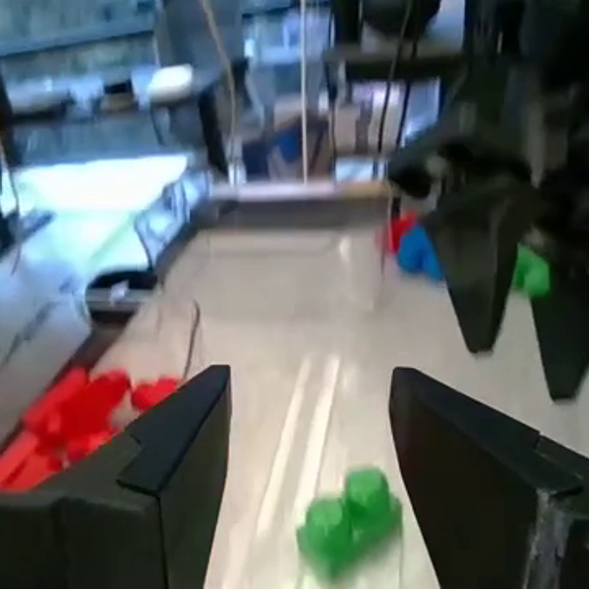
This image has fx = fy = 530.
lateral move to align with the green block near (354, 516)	Right: 5.3 cm.
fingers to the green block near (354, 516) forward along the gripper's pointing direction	15.6 cm.
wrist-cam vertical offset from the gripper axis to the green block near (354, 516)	Down: 17.4 cm.
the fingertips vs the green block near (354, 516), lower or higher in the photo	Higher.
